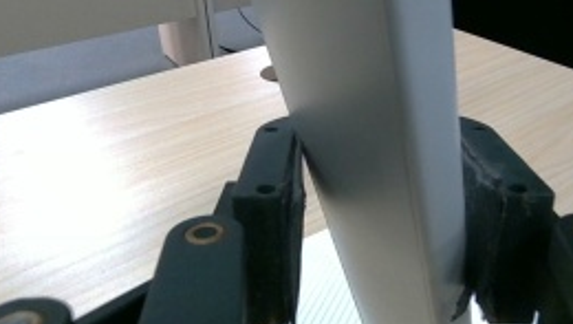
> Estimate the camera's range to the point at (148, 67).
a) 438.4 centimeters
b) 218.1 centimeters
b
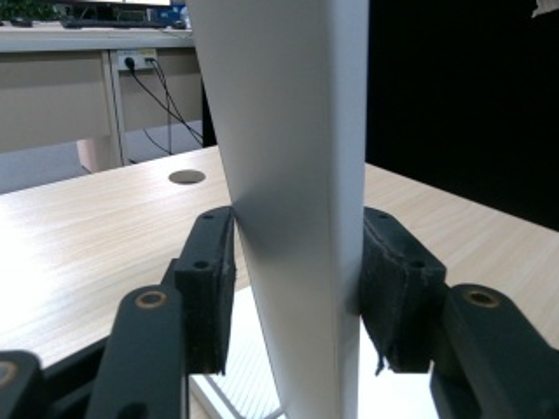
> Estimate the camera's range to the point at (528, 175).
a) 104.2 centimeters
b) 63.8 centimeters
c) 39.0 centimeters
a
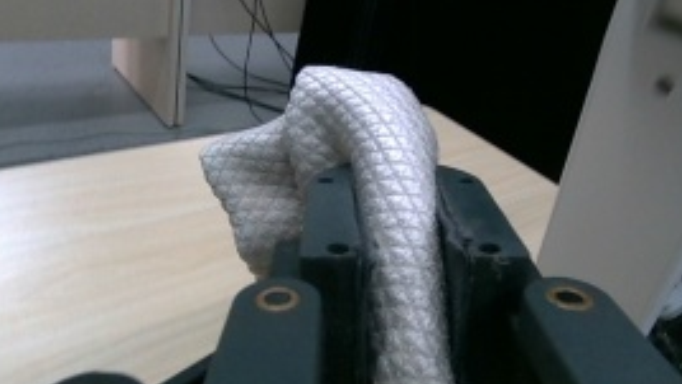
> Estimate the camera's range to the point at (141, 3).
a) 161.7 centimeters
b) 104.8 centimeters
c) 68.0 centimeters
a
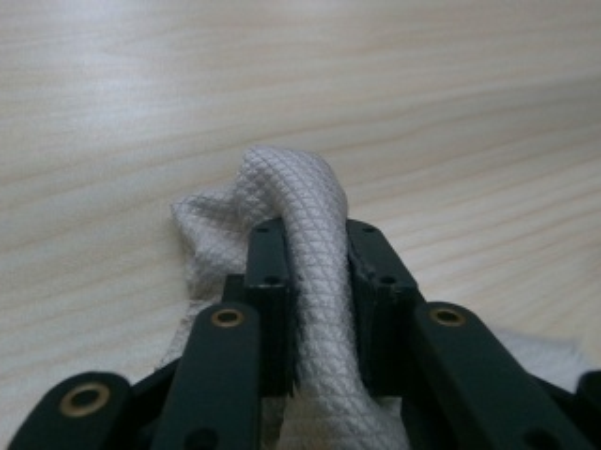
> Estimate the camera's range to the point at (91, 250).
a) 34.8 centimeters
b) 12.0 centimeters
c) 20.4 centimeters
b
